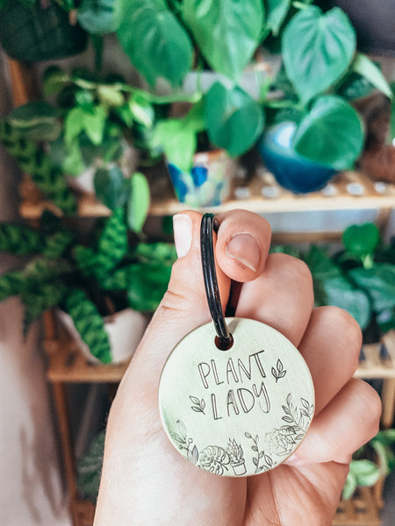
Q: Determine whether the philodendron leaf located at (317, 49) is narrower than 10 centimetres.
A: yep
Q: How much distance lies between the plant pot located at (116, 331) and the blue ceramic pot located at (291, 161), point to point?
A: Roughly 37 centimetres.
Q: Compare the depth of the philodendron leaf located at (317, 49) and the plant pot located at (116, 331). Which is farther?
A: The more distant is the plant pot.
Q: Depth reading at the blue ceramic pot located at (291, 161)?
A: The depth is 79 centimetres.
